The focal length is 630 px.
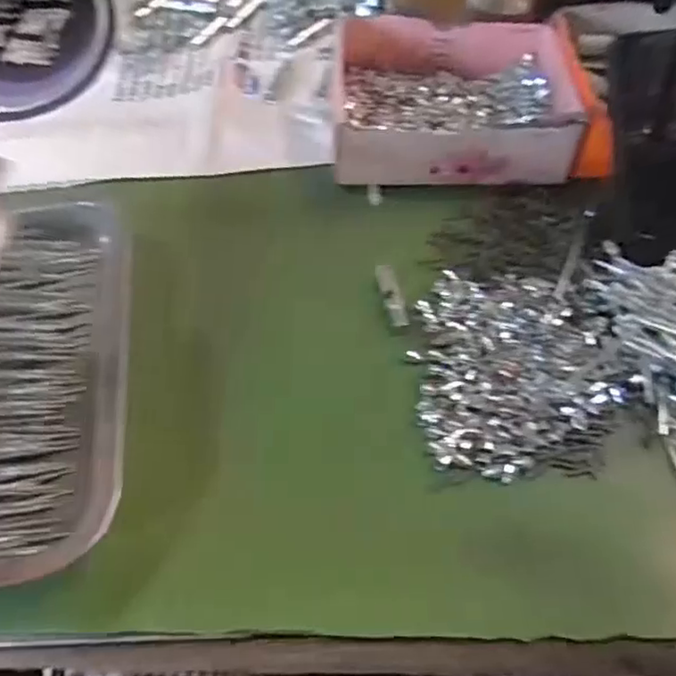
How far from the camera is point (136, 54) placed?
57.8 centimetres

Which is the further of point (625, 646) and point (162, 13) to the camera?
point (162, 13)

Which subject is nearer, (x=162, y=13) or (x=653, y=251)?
(x=653, y=251)

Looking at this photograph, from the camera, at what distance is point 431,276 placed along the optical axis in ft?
1.40

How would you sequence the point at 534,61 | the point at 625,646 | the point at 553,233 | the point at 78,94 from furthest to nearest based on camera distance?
the point at 78,94, the point at 534,61, the point at 553,233, the point at 625,646

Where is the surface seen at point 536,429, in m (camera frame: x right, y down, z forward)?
(0.114, 0.053, 0.360)

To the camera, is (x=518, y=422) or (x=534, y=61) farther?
(x=534, y=61)

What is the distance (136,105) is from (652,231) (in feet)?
1.40

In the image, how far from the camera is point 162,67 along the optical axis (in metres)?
0.57

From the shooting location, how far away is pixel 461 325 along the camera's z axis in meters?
0.40

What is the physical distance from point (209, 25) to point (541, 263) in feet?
1.30

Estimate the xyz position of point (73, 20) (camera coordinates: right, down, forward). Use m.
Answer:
(-0.256, -0.307, 0.608)

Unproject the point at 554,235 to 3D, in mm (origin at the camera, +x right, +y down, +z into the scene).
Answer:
(149, -70, 430)

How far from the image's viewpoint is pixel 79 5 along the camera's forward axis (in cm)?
61.5

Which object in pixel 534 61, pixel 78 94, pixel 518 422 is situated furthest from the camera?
pixel 78 94

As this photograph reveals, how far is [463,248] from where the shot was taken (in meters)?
0.43

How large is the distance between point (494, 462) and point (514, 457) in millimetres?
12

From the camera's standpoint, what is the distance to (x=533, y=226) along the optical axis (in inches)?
17.11

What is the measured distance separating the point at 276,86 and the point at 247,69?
1.49 inches

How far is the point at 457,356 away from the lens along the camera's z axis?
0.39 m

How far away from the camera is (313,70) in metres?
0.56

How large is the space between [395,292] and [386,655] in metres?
0.21

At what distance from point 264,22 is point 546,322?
404mm
